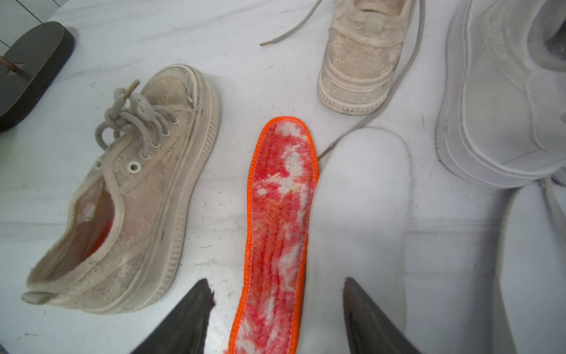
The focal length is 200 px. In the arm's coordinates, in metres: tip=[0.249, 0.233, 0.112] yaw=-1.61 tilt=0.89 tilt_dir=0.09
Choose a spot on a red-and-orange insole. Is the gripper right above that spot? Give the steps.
Red-and-orange insole: at (284, 170)
Where the gripper would land: (291, 281)
Error right in the picture ≈ -0.006 m
Error up in the picture ≈ 0.097 m
Picture right, in the arm's axes = (cos(yaw), sin(yaw)) = (cos(-1.61), sin(-1.61)) = (-0.039, -0.999)
Picture up, in the arm's axes = (-sin(yaw), cos(yaw)) = (0.999, -0.039)
Move = error right * picture right + error up * picture up = -0.006 * (-0.039, -0.999) + 0.097 * (0.999, -0.039) = (0.097, 0.002) m
Goal = tip + move = (0.249, 0.233) + (0.097, 0.002) = (0.346, 0.235) m
Distance to move = sqrt(0.097^2 + 0.002^2) = 0.097 m
Lined up (within 0.02 m)? 0.097 >= 0.02, so no
